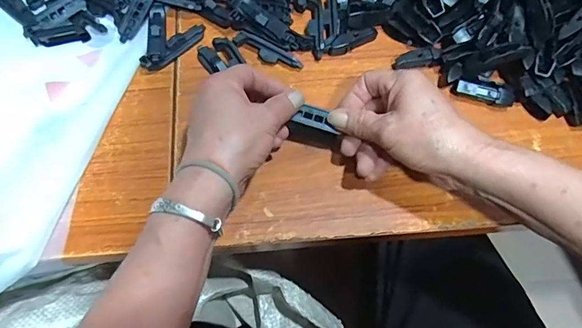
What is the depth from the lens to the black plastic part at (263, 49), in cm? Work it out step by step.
Opposite edges: (236, 35), (301, 69)
Real size across the view ≈ 7.4 cm
Size in pixels = √((301 − 236)² + (69 − 35)²) = 73 px
Focal length ≈ 440 px
Distance from the camera = focal length × real size / size in pixels = 440 × 7.4 / 73 = 44.6 cm
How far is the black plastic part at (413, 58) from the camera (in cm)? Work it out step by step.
Opposite edges: (394, 60), (441, 55)
Real size across the view ≈ 4.7 cm
Size in pixels = √((441 − 394)² + (60 − 55)²) = 47 px
Distance from the camera = focal length × real size / size in pixels = 440 × 4.7 / 47 = 44.0 cm
